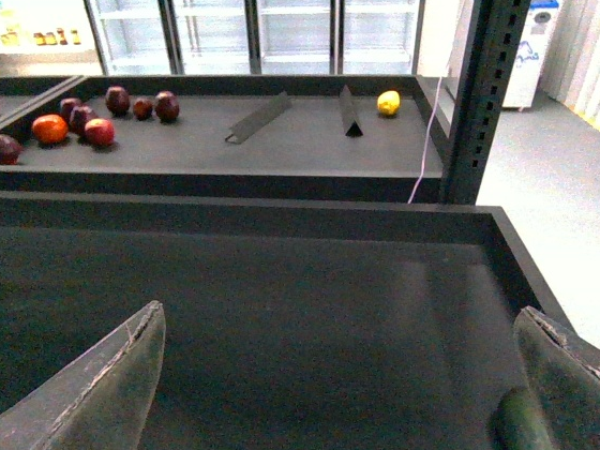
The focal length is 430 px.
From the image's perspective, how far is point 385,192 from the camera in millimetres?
856

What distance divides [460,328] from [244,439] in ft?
1.092

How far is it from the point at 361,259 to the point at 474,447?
13.52 inches

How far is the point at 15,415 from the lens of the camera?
2.52 inches

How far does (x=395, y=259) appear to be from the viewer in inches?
29.05

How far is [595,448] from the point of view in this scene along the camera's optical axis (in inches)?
2.99

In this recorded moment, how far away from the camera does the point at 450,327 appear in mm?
610

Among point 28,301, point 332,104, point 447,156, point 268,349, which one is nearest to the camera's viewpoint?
point 268,349

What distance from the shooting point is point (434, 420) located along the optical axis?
1.611 feet

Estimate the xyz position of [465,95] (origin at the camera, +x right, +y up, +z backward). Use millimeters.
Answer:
(272, 212, -695)

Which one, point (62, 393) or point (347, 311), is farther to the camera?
point (347, 311)

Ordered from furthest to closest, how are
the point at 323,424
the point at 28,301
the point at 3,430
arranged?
the point at 28,301
the point at 323,424
the point at 3,430

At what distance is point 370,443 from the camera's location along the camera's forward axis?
1.546ft

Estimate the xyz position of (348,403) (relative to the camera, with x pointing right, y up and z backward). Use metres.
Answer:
(0.059, -0.215, -0.512)

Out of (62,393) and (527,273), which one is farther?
(527,273)

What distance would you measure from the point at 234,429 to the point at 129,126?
102.2 centimetres

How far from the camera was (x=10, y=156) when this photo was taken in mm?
1005

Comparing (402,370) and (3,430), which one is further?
(402,370)

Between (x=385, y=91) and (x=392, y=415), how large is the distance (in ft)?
3.823

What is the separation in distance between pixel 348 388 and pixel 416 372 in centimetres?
9.2

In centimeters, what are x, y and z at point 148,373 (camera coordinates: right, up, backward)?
(-3.2, -3.1, -9.0)

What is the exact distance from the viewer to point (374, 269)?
718 mm

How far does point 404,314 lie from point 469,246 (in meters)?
0.218
